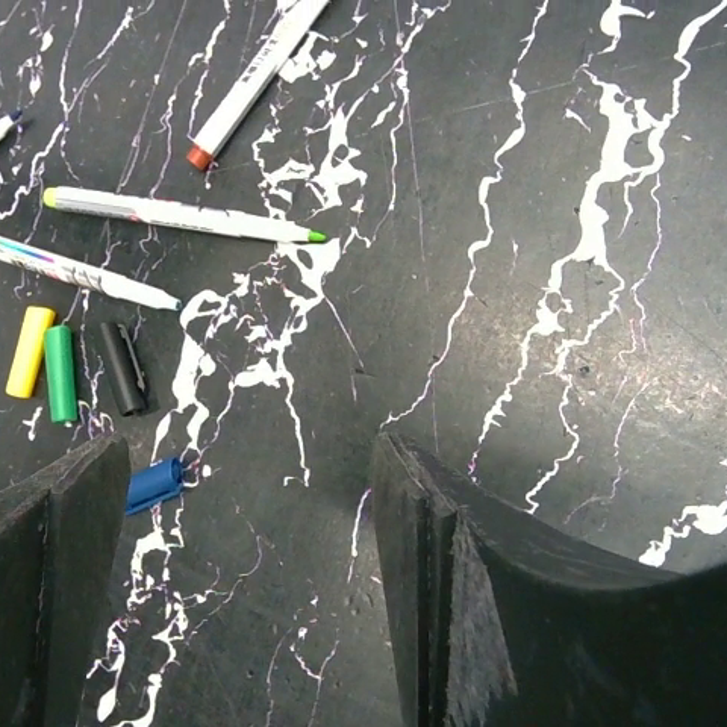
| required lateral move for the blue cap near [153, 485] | Left |
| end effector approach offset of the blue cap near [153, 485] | 5.3 cm |
